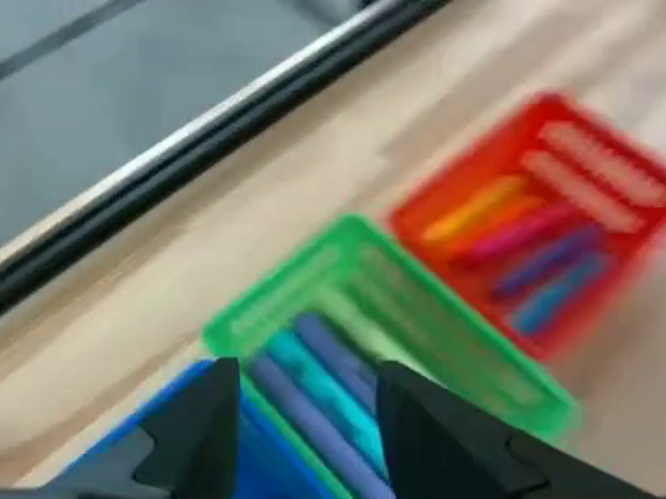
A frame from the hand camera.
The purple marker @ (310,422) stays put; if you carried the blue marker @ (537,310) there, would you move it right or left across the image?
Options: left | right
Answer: left
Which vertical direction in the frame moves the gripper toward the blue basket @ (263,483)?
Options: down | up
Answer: down
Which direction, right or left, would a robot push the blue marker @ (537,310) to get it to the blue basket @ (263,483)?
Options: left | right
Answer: left
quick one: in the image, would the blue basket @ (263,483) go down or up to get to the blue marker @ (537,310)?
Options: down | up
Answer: up
